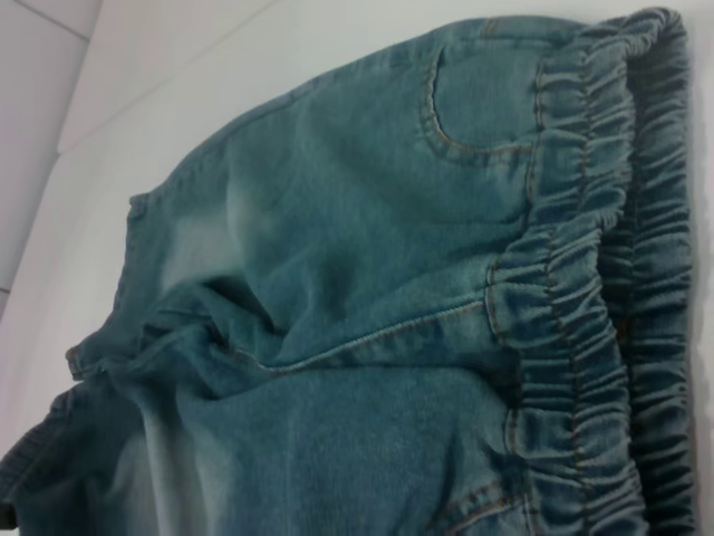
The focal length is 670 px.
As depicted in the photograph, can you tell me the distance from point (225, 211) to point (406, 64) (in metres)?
0.18

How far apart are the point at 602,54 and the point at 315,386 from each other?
7.18 inches

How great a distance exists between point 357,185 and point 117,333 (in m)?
0.25

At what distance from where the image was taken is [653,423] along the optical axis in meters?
0.21

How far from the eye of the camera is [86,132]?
0.86m

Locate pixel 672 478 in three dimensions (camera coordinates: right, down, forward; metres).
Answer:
(0.093, 0.063, 0.207)

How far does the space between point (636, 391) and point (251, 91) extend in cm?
40.3

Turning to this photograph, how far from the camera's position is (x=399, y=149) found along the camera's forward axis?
340 millimetres

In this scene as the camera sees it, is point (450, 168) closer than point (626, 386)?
No

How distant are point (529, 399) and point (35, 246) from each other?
2.580 feet

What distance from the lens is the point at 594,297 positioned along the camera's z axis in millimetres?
225

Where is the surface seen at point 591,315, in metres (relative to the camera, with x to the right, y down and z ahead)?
(0.075, 0.015, 0.224)

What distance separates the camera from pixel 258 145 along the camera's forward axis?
461mm

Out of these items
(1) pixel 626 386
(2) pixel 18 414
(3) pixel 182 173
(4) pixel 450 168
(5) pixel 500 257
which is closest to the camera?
(1) pixel 626 386

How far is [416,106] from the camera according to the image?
341 millimetres

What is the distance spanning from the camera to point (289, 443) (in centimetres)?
31.6

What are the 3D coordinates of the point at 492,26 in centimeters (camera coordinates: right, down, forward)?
(6.0, -11.3, 31.7)

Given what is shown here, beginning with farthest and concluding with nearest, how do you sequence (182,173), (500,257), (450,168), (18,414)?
(18,414)
(182,173)
(450,168)
(500,257)

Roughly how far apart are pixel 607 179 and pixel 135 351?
340mm

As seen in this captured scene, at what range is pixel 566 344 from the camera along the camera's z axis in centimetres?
23.2

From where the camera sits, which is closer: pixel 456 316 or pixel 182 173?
pixel 456 316

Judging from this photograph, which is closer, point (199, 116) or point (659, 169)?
point (659, 169)

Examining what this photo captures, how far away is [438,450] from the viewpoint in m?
0.26
